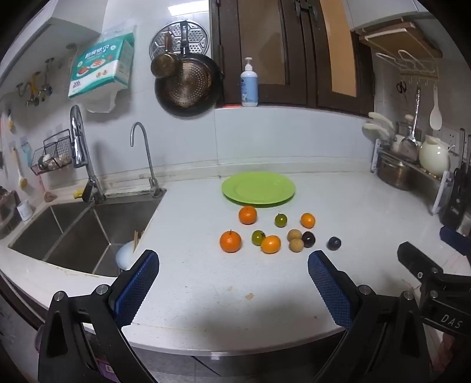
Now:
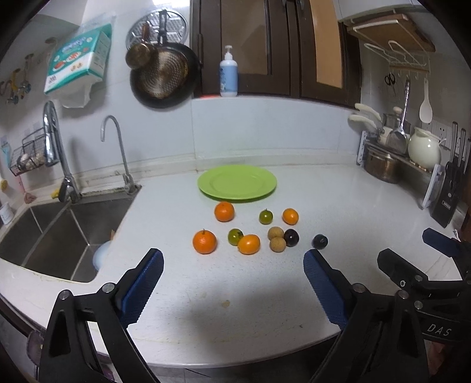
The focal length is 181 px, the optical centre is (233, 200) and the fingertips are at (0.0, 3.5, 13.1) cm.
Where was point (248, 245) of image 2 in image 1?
[270, 245]
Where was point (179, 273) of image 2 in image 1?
[207, 269]
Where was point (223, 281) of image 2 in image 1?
[248, 277]
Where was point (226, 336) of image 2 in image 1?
[249, 324]
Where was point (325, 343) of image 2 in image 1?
[334, 337]
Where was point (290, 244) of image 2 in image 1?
[308, 245]
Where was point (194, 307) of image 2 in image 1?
[221, 299]
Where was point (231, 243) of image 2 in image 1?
[255, 243]
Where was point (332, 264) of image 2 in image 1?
[339, 266]
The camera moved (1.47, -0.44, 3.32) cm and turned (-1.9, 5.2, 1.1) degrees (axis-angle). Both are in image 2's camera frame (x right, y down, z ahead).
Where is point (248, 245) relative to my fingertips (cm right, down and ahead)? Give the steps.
In image 1: (270, 245)
Lens distortion: small
Without the rotation = (270, 245) rotated by (1.9, -5.2, -1.1) degrees = (254, 238)
Disparity in y = 238 - 245 = -7 px, too small to triangulate
Depth ≈ 27.9 cm
Right of the camera ≈ 2.4 cm
Down from the camera ≈ 7.1 cm
From the fingertips = (right, down, depth) - fingertips = (2.4, 7.1, 27.9) - (0.0, 3.5, 13.1) = (2.4, 3.6, 14.8) cm
Would closing now pinch that exact spot? no
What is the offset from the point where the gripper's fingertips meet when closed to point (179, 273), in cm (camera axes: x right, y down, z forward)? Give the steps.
In image 1: (207, 269)
Lens distortion: too large to triangulate
Depth ≈ 25.6 cm
Right of the camera ≈ -8.3 cm
Down from the camera ≈ 11.4 cm
From the fingertips = (right, down, depth) - fingertips = (-8.3, 11.4, 25.6) - (0.0, 3.5, 13.1) = (-8.3, 7.9, 12.5) cm
Would closing now pinch that exact spot? no
